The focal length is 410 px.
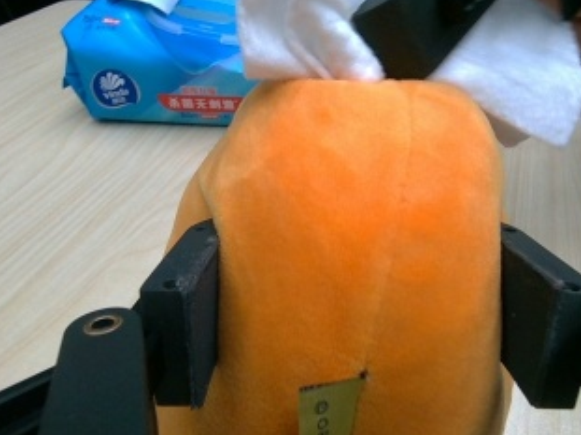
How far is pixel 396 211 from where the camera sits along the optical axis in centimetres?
7.1

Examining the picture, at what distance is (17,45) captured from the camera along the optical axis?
0.430 meters

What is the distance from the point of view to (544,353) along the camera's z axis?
69 mm

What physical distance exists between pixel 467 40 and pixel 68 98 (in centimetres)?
34.6

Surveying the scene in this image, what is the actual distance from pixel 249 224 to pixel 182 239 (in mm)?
15

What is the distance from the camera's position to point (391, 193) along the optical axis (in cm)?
7.2

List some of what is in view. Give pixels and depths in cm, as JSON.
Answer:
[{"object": "orange plush toy", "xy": [357, 196], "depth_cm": 7.2}, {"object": "white wipe", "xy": [516, 68], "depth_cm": 10.1}]

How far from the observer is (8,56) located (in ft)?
1.348

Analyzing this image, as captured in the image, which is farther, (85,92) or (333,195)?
(85,92)

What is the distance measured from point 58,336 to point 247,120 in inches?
6.50

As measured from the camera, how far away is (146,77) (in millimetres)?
283

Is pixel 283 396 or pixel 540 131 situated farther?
pixel 540 131

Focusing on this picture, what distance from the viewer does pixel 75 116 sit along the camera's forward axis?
330mm

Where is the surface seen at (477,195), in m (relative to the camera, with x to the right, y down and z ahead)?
(0.035, -0.004, 0.074)

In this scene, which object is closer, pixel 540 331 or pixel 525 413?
pixel 540 331

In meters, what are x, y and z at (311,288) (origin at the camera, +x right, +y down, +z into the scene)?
(0.004, 0.013, 0.073)

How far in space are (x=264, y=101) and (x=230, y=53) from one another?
8.47 inches

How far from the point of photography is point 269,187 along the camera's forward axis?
7.6 cm
